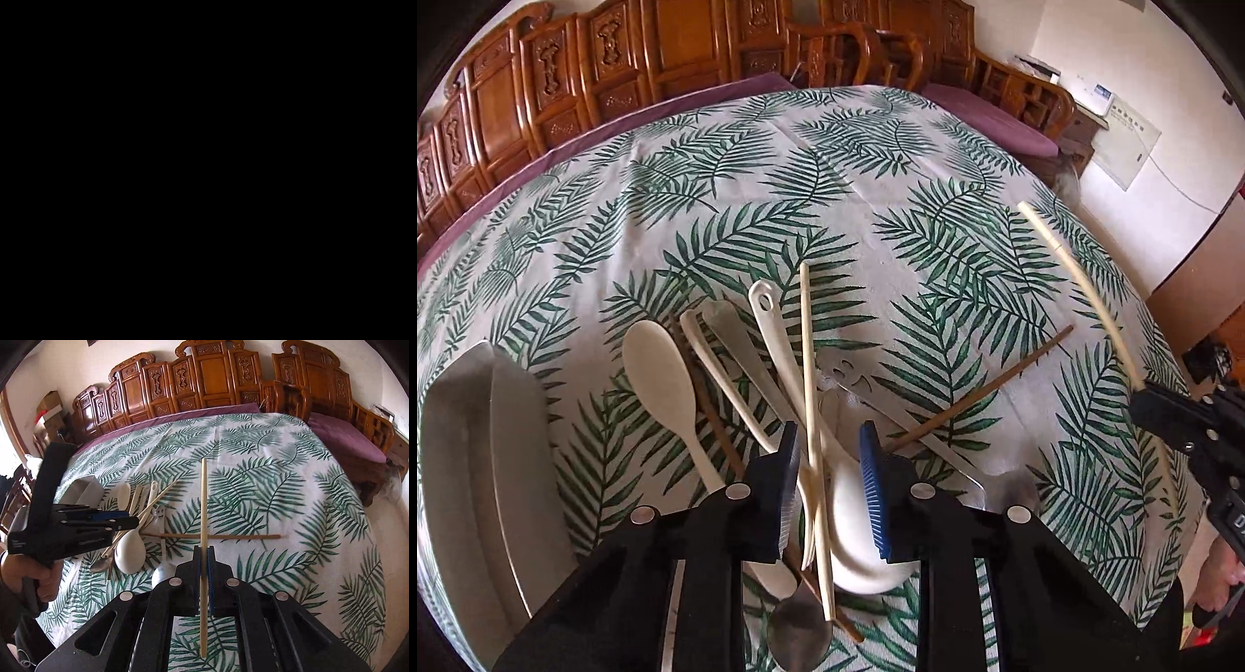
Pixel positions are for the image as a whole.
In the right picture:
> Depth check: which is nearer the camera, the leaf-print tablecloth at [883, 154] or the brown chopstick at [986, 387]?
The brown chopstick sits closer.
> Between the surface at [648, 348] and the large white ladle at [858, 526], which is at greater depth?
The surface at [648, 348] is farther.
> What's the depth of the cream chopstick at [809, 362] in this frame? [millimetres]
Looks like 163 mm.
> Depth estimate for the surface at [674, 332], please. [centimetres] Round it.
I'd say 17 cm.
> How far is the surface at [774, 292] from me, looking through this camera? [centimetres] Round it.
Somewhere near 19 cm.
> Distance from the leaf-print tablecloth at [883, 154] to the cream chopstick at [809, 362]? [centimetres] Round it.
About 25 cm, straight-line.
